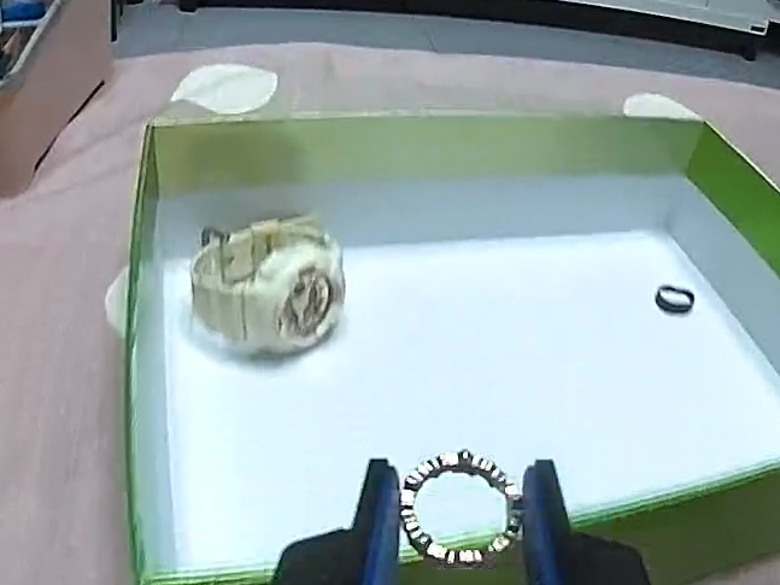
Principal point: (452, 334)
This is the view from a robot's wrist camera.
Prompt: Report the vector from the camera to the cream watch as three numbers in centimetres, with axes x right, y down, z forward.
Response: (-7.1, -0.2, 26.9)

